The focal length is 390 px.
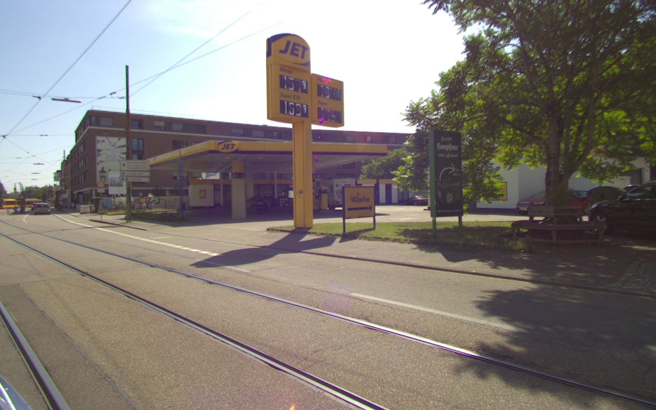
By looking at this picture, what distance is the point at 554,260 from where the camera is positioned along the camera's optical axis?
8634mm

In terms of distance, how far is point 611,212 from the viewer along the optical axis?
1247cm

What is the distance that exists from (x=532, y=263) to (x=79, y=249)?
13149 mm

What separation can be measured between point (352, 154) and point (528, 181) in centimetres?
1261

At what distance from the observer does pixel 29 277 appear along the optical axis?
24.7 feet

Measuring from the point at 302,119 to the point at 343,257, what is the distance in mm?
7818

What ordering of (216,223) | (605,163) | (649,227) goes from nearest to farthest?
(649,227)
(605,163)
(216,223)

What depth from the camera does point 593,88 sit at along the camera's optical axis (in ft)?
34.5

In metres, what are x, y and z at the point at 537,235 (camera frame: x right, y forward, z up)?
(5.74, 10.96, -0.82)

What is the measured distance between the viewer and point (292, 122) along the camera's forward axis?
54.0 ft

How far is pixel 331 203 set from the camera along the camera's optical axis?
35.7m

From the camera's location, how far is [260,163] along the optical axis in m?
37.1

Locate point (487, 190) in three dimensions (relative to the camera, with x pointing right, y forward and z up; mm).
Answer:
(6073, 15116, 527)

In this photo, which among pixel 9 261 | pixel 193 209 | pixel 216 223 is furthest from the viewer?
pixel 193 209

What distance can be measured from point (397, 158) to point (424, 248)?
49.3 metres

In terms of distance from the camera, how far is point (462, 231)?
40.6ft

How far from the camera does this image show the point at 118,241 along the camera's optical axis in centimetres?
1461

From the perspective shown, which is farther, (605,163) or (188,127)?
(188,127)

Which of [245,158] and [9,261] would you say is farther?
[245,158]

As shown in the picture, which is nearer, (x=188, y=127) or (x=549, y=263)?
(x=549, y=263)

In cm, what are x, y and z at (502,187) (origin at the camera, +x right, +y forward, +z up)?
(660, 1501, 67)

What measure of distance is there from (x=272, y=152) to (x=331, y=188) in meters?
8.54

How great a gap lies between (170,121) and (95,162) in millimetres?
15250
